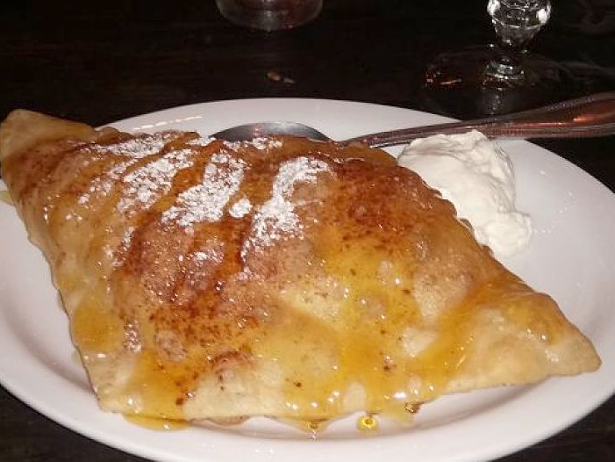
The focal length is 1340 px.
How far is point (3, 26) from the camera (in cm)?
73.0
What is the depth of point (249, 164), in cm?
49.3
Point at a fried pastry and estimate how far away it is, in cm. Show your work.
Position in the image: (268, 277)
Endpoints: (17, 207), (597, 357)
Size in the image = sqrt((597 - 17)^2 + (357 - 207)^2) = 599 px
True size ≈ 20.3 cm
Depth = focal length * true size / size in the image = 1340 * 20.3 / 599 = 45.4 cm
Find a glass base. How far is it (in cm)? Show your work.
Position in the image: (495, 83)
Endpoints: (423, 86), (581, 84)
Size in the image = sqrt((581 - 423)^2 + (86 - 84)^2) = 158 px
True size ≈ 7.9 cm
Depth = focal length * true size / size in the image = 1340 * 7.9 / 158 = 67.0 cm
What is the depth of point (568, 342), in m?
0.441
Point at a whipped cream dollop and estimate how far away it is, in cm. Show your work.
Position in the image: (474, 185)
Endpoints: (428, 138), (526, 243)
Size in the image = sqrt((526 - 428)^2 + (243 - 138)^2) = 144 px
True size ≈ 5.6 cm
Depth = focal length * true size / size in the image = 1340 * 5.6 / 144 = 52.1 cm
